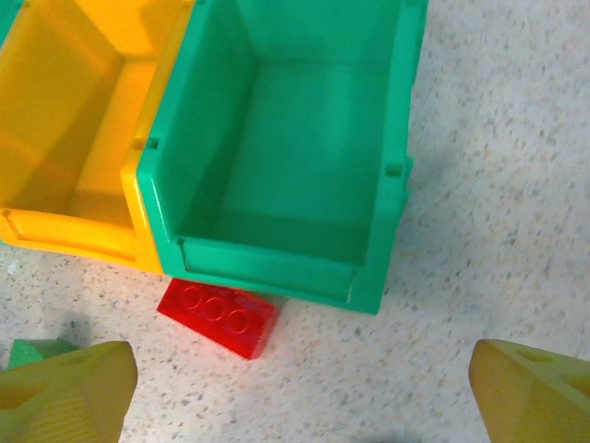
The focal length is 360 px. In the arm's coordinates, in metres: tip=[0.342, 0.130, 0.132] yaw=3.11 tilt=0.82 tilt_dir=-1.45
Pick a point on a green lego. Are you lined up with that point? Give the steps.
Green lego: pixel (36, 351)
Going straight down, the gripper lands at: (337, 358)
Error right in the image ≈ -0.171 m
Error up in the image ≈ 0.005 m
Image right, in the arm's axes = (cos(yaw), sin(yaw)) = (cos(3.11), sin(3.11)) = (-1.000, 0.032)
Image up, in the arm's axes = (-sin(yaw), cos(yaw)) = (-0.032, -1.000)
Move = error right * image right + error up * image up = -0.171 * (-1.000, 0.032) + 0.005 * (-0.032, -1.000) = (0.171, -0.010) m
New position = tip + move = (0.342, 0.130) + (0.171, -0.010) = (0.513, 0.120) m
Length of the move = sqrt(0.171^2 + (-0.010)^2) = 0.171 m
Lined up (within 0.02 m)? 0.171 >= 0.02, so no
